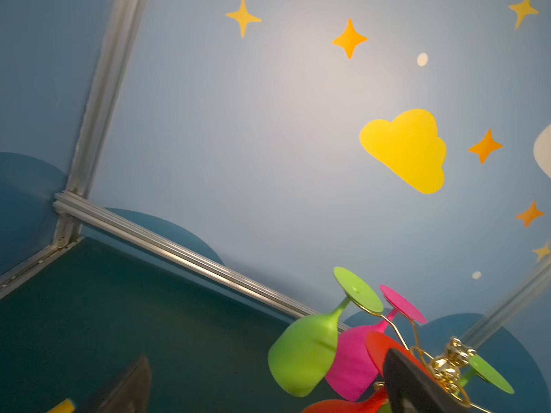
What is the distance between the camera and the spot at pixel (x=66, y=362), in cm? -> 29.5 cm
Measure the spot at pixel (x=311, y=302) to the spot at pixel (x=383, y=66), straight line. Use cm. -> 56.9 cm
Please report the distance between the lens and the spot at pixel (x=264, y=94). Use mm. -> 503 mm
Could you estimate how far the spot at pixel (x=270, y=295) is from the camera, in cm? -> 59.7 cm
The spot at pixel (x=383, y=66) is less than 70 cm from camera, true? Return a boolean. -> true
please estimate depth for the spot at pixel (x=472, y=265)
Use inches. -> 27.0 in
